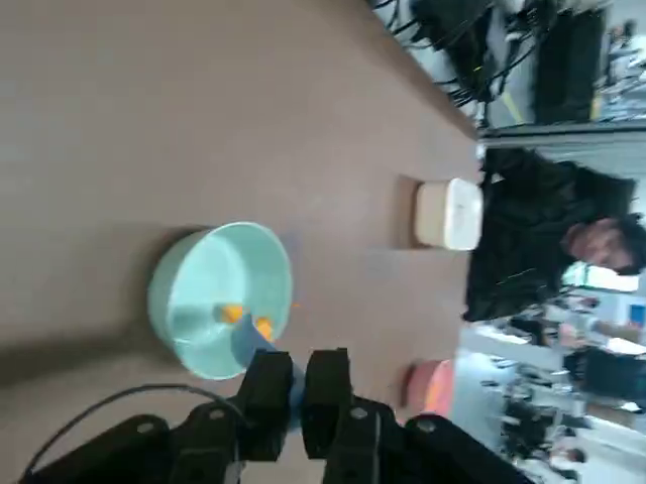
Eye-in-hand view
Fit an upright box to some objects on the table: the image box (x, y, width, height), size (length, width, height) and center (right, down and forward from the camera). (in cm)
mint green bowl: [147, 222, 146, 158]; [11.5, 11.1, 4.5]; [-8.4, 4.2, 31.1] cm

